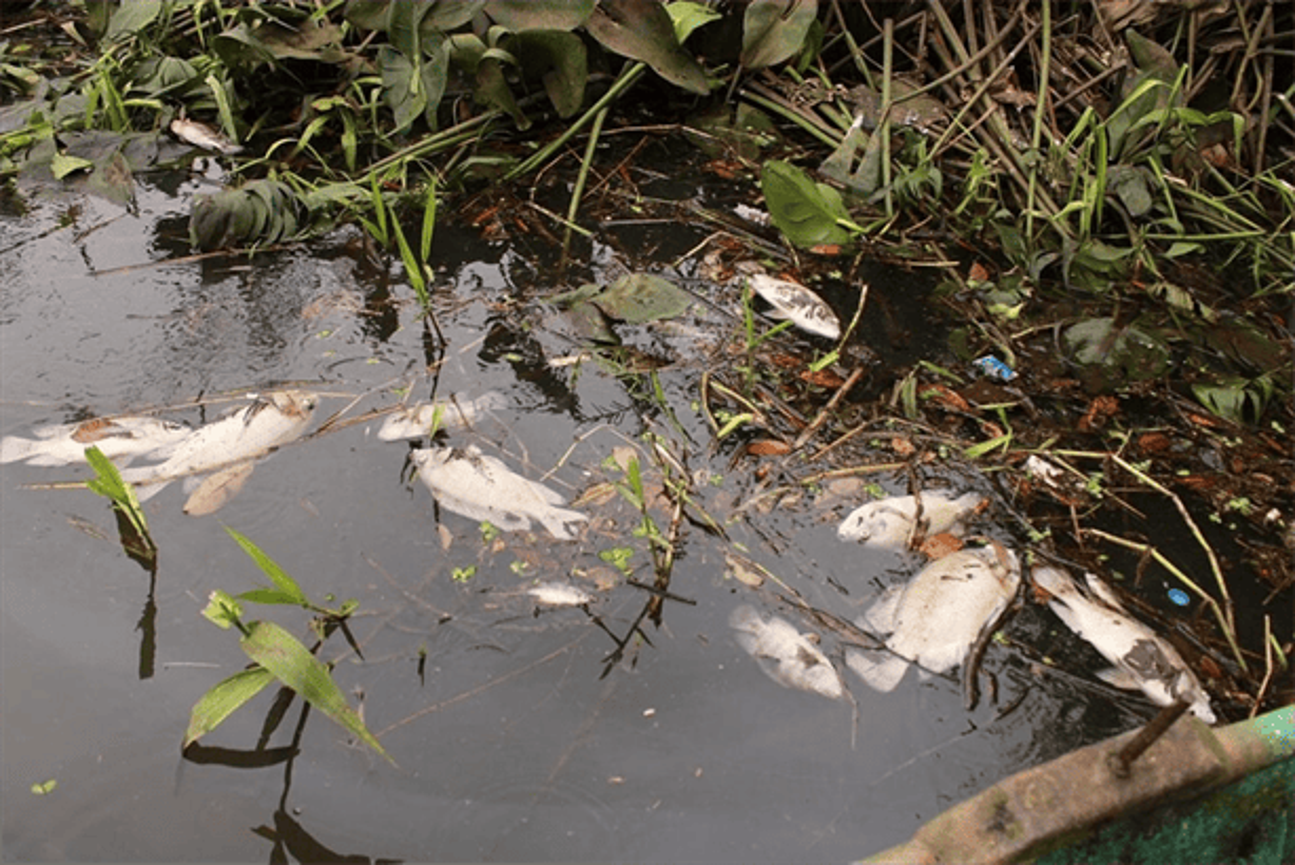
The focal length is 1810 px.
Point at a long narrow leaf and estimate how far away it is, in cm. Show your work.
Position in the image: (304, 676)
Edge pixels: (249, 625), (393, 760)
Size in pixels = sqrt((393 - 249)^2 + (760 - 625)^2) = 197 px
Actual size: about 19.5 cm
Distance = focal length * actual size / size in pixels = 1810 * 19.5 / 197 = 179.2 cm
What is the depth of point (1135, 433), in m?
2.269
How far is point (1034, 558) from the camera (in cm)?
205.8
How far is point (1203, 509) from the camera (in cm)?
215.4
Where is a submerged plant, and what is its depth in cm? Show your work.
Position in the image: (277, 655)
Edge pixels: (226, 530), (393, 762)
Size in pixels = sqrt((393 - 226)^2 + (762 - 530)^2) = 286 px
Actual size: about 28.3 cm
Distance = focal length * actual size / size in pixels = 1810 * 28.3 / 286 = 179.1 cm
